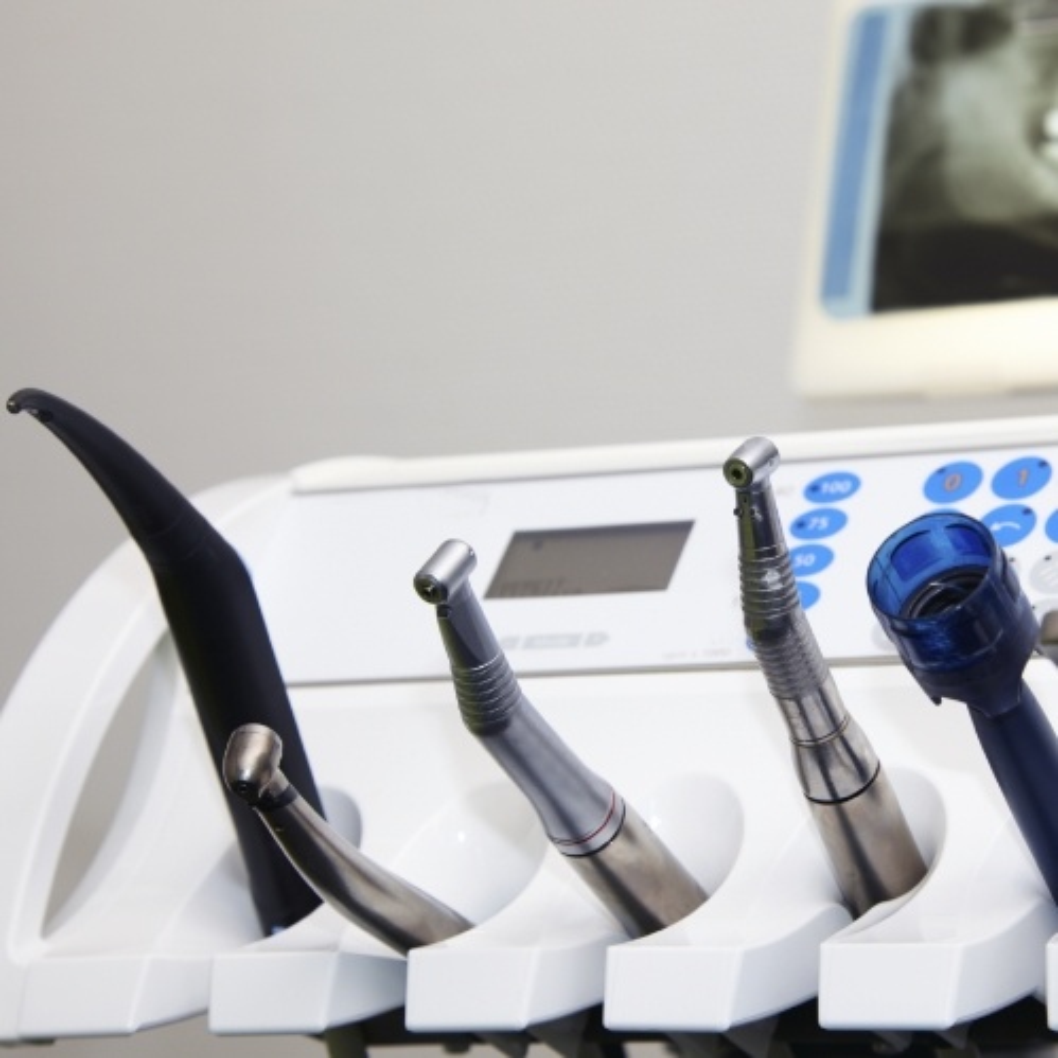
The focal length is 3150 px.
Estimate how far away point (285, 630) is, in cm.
95.0
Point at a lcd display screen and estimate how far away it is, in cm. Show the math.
Position in the image: (590, 560)
Endpoints: (492, 577), (681, 548)
Size in pixels = √((681 − 492)² + (577 − 548)²) = 191 px
Real size ≈ 5.6 cm
Depth = focal length × real size ÷ size in pixels = 3150 × 5.6 ÷ 191 = 92.4 cm
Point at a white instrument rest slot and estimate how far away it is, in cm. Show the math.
Position in the image: (736, 936)
Endpoints: (624, 1029), (821, 851)
Size in pixels = √((821 − 624)² + (1029 − 851)²) = 266 px
Real size ≈ 6.4 cm
Depth = focal length × real size ÷ size in pixels = 3150 × 6.4 ÷ 266 = 75.8 cm
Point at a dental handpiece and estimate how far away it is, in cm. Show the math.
Position in the image: (817, 704)
Endpoints: (732, 454), (885, 900)
Size in pixels = √((885 − 732)² + (900 − 454)²) = 472 px
Real size ≈ 11.1 cm
Depth = focal length × real size ÷ size in pixels = 3150 × 11.1 ÷ 472 = 74.1 cm
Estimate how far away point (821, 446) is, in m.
0.92
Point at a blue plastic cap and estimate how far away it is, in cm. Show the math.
Position in the image: (955, 611)
Endpoints: (908, 524), (1006, 709)
Size in pixels = √((1006 − 908)² + (709 − 524)²) = 209 px
Real size ≈ 4.5 cm
Depth = focal length × real size ÷ size in pixels = 3150 × 4.5 ÷ 209 = 67.8 cm
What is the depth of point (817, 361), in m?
1.13
